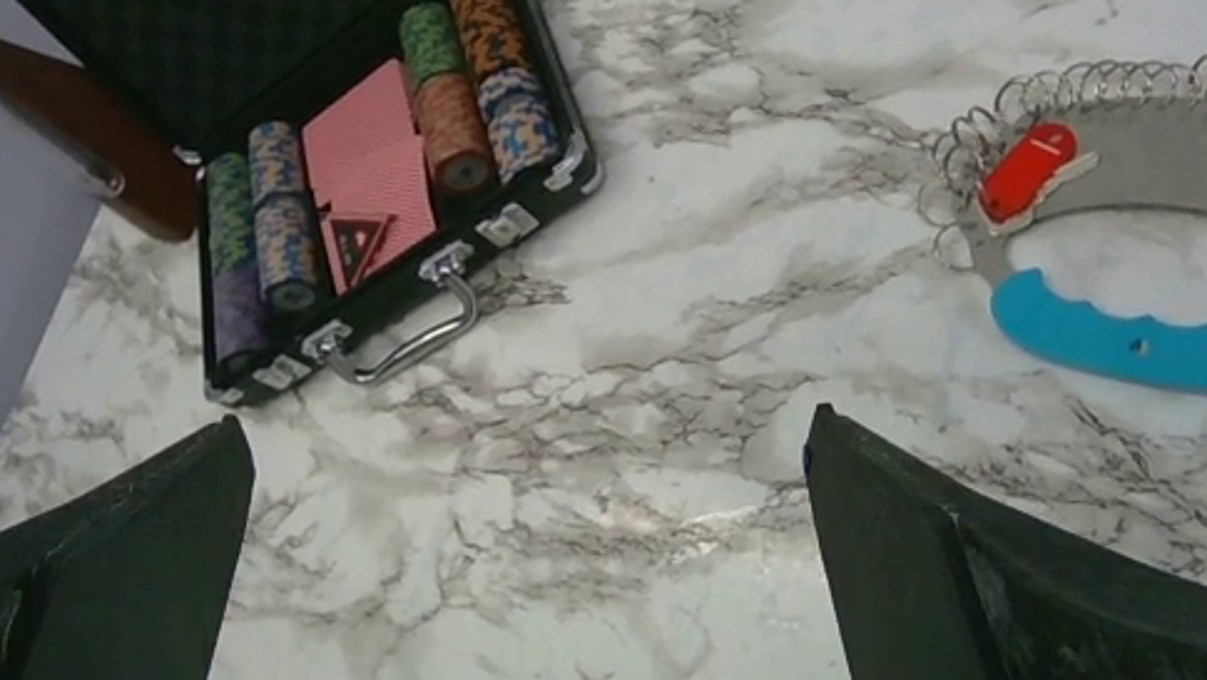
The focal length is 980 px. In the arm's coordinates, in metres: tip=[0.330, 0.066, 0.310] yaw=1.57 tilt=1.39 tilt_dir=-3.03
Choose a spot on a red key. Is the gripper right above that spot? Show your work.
Red key: at (1039, 155)
Spot straight below the gripper: (960, 668)
Gap right in the image ~ 0.076 m
Gap up in the image ~ 0.204 m
Image right, in the arm's axes = (cos(yaw), sin(yaw)) = (cos(1.57), sin(1.57)) = (0.001, 1.000)
Image up, in the arm's axes = (-sin(yaw), cos(yaw)) = (-1.000, 0.001)
Move = gap right * image right + gap up * image up = 0.076 * (0.001, 1.000) + 0.204 * (-1.000, 0.001) = (-0.204, 0.076) m
New position = tip + move = (0.330, 0.066) + (-0.204, 0.076) = (0.126, 0.142) m
Distance to move = sqrt((-0.204)**2 + 0.076**2) = 0.218 m
Lined up (within 0.02 m)? 0.218 >= 0.02, so no
